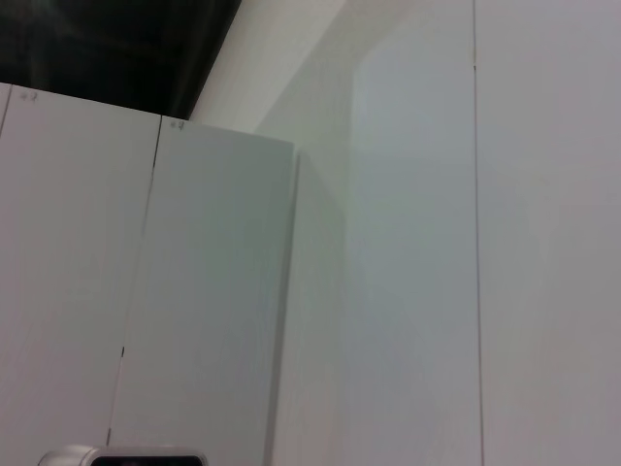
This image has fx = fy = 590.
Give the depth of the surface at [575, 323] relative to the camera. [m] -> I'd estimate 0.602 metres.
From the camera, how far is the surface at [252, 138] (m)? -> The camera is 1.529 metres from the surface at [252, 138].
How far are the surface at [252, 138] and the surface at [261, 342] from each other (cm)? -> Close to 52.4 centimetres.
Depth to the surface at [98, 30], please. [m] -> I'd say 3.304 metres.
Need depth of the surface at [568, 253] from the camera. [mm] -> It's 626 millimetres away.
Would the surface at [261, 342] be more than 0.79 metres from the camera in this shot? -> Yes.
